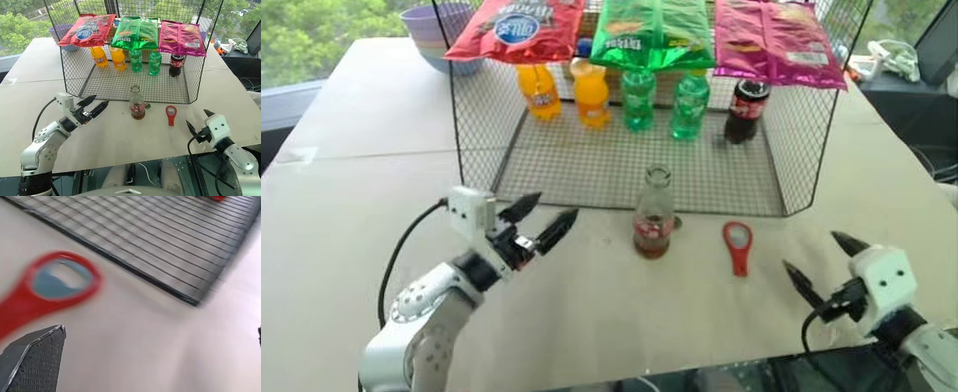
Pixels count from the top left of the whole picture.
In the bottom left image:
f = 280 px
1. Check whether the distance from the camera to the point at (200, 306) is below 0.3 meters.
yep
2. Judging from the image, how far is the point at (200, 306) from the point at (172, 272)?
My estimate is 0.038 meters.
3. How far from the camera would you say the point at (13, 306) is?
Maybe 0.151 meters.
4. Let me know the depth of the point at (188, 242).
Estimated at 0.250 meters.
